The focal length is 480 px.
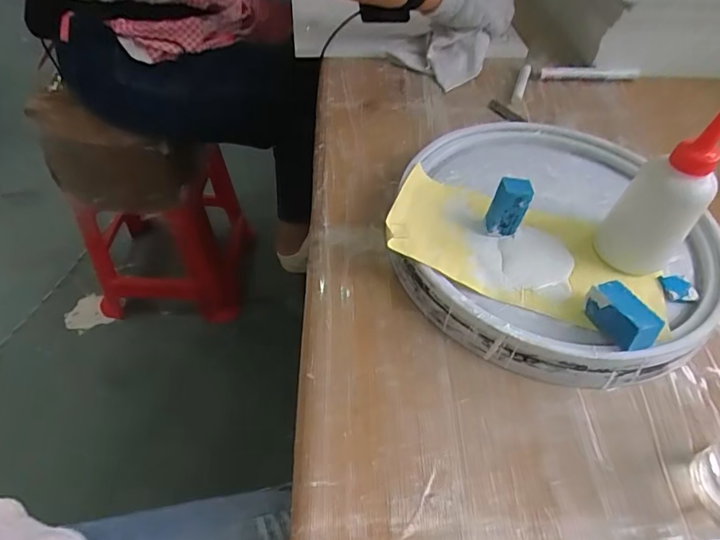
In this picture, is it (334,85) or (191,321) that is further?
(191,321)

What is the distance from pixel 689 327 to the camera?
0.376 meters

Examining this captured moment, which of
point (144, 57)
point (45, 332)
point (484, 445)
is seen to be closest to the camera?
point (484, 445)

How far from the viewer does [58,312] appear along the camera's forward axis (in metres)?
1.304

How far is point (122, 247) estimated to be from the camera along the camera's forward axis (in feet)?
4.872

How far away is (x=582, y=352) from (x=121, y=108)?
809 millimetres

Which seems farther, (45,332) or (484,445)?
(45,332)

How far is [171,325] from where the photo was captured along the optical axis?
1309 millimetres

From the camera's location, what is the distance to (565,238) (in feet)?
1.456

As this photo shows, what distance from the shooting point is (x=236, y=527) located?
0.370m

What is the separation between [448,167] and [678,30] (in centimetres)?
41.2

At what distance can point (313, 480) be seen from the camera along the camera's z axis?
317 millimetres

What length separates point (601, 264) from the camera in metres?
0.432

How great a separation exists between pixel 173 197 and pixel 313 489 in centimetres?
85.2

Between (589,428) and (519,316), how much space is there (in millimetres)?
95

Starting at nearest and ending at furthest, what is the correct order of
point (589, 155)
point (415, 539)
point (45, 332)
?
point (415, 539)
point (589, 155)
point (45, 332)

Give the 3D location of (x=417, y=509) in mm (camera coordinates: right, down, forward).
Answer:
(38, 158, 310)

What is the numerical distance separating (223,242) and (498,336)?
3.915 feet

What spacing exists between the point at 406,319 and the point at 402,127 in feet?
0.909

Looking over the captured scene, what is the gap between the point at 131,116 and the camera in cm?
82.9

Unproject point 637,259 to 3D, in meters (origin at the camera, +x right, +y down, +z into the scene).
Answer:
(0.239, -0.009, 0.418)

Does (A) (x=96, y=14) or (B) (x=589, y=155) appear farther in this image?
(A) (x=96, y=14)

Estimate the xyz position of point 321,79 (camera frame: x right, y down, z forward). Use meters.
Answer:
(-0.053, -0.257, 0.652)
